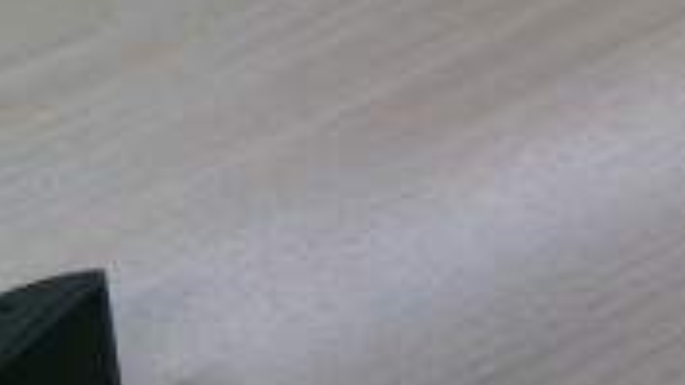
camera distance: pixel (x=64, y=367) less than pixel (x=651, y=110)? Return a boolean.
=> True
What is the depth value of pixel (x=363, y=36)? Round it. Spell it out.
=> Five inches
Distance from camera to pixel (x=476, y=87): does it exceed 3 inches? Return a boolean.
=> True
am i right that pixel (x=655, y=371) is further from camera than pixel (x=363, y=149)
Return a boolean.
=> False
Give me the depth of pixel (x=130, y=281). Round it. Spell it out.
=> Four inches
